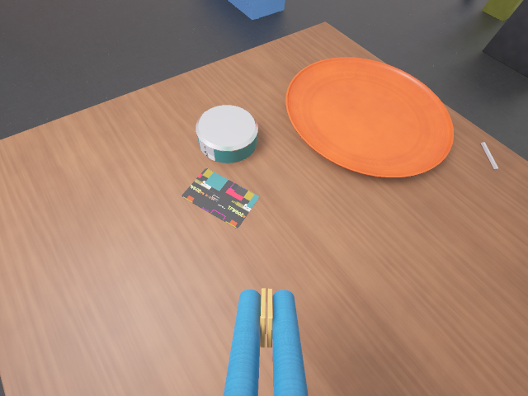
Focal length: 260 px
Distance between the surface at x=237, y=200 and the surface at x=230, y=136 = 3.3 inches
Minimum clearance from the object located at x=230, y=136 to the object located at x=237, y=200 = 0.5 inches
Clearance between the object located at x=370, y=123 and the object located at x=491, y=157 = 2.2 inches
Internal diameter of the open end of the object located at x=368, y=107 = 10.3 inches
